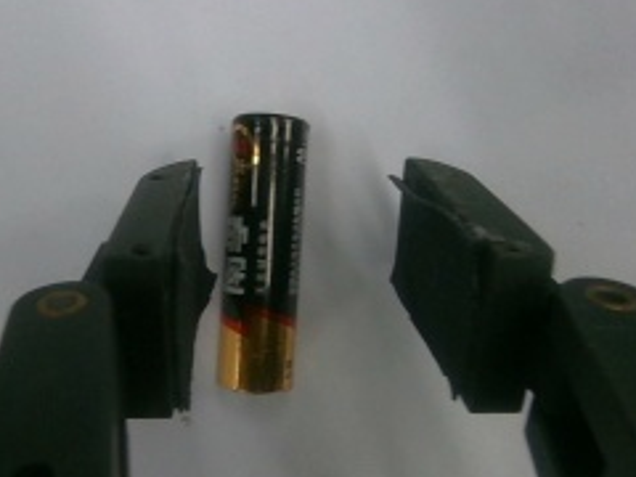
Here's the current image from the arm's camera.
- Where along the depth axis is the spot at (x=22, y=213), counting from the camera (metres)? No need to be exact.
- The distance between the lens and the spot at (x=22, y=213) is 0.11 metres.
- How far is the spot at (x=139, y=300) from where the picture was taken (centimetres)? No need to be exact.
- Relative to the camera, the spot at (x=139, y=300) sits at a depth of 7 centimetres.
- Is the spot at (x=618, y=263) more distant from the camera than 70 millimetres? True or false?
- true
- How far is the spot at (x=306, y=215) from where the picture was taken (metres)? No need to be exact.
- From where the picture was taken, the spot at (x=306, y=215) is about 0.11 metres away.
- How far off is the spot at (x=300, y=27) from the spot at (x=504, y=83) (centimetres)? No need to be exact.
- Measured in 3D, the distance from the spot at (x=504, y=83) to the spot at (x=300, y=27) is 4 centimetres.
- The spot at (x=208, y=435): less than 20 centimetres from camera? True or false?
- true
